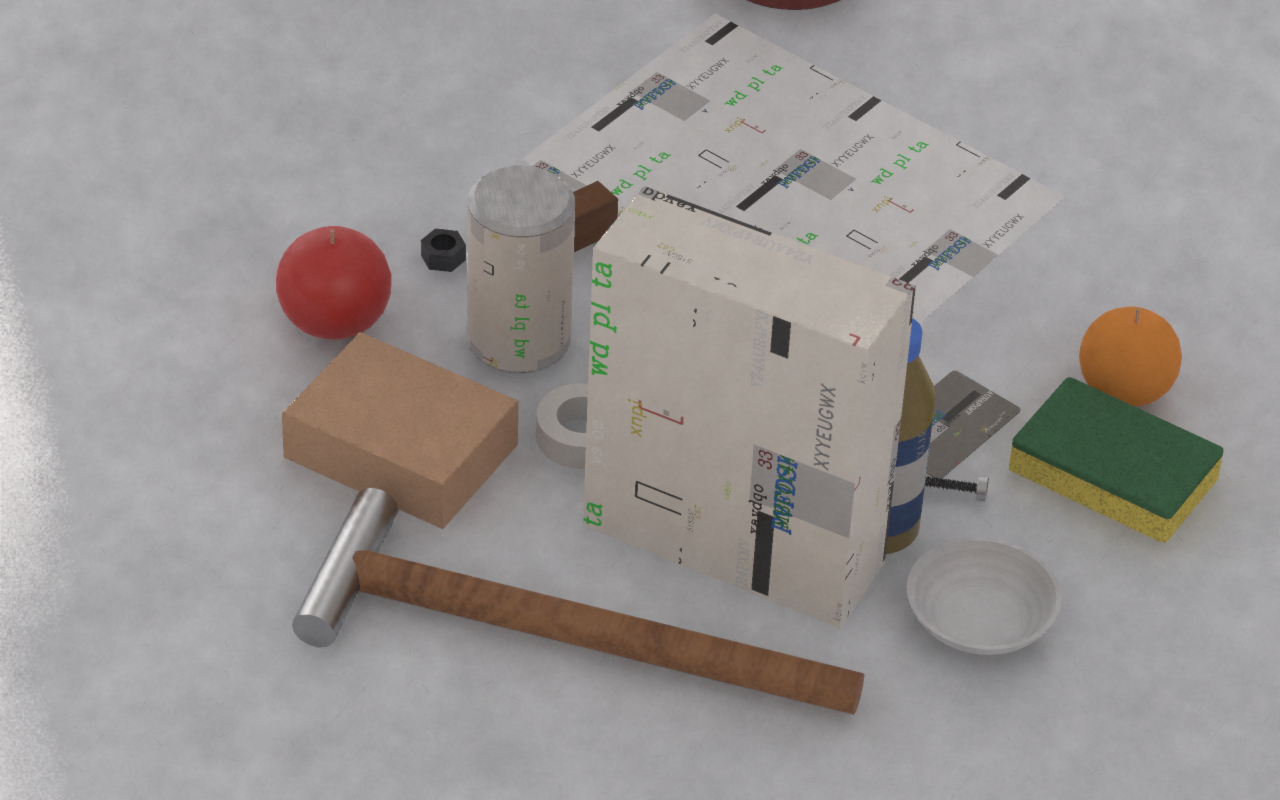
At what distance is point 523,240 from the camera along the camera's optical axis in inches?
94.57

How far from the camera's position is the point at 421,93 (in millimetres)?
2681

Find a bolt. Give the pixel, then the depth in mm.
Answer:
[960,485], 2411 mm

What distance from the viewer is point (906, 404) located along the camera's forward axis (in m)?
2.301

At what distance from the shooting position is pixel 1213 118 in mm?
2692

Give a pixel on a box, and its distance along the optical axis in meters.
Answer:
(744, 403), 2.253 meters

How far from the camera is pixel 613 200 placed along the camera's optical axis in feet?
8.401

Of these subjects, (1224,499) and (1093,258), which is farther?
(1093,258)

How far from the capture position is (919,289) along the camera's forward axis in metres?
2.554

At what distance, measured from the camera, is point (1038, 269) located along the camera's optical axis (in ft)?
8.441

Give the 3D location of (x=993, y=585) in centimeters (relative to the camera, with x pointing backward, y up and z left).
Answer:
(-235.8, -11.1, -21.1)

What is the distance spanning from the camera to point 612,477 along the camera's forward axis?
7.702ft

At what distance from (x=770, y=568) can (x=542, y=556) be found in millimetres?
141

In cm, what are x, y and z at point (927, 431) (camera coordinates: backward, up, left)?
(-232.6, -1.9, -16.9)

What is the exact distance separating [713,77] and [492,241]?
350mm

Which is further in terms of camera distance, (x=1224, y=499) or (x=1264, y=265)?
(x=1264, y=265)

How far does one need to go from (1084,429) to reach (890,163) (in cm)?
30.0

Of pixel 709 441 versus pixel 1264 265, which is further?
pixel 1264 265

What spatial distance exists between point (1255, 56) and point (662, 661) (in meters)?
0.726
